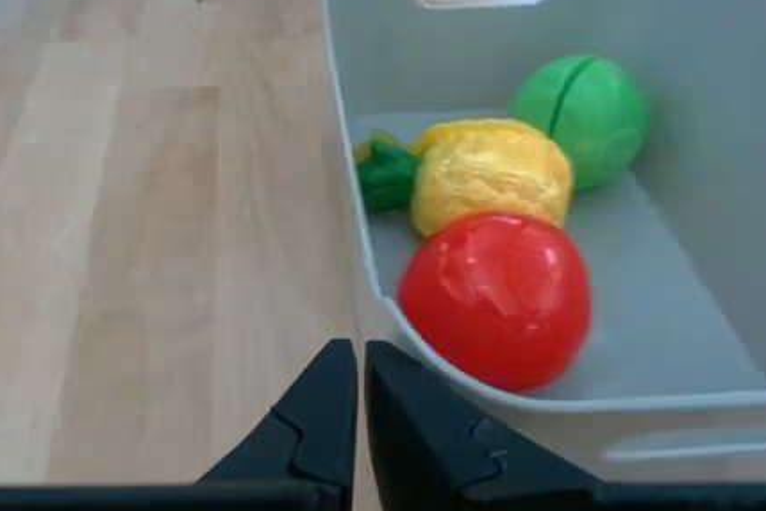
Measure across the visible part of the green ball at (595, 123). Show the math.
Physical size ≈ 4.7 cm
Opposite edges: (544, 66), (630, 161)
Apparent size = √((630 - 544)² + (161 - 66)²) = 128 px
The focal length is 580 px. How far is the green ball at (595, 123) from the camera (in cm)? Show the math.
Distance from the camera = focal length · physical size / apparent size = 580 · 4.7 / 128 = 21.3 cm
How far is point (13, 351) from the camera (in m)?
0.189
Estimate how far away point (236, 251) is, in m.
0.218
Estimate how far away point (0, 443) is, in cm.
16.7
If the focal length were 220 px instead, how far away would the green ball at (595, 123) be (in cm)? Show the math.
Distance from the camera = focal length · physical size / apparent size = 220 · 4.7 / 128 = 8.1 cm
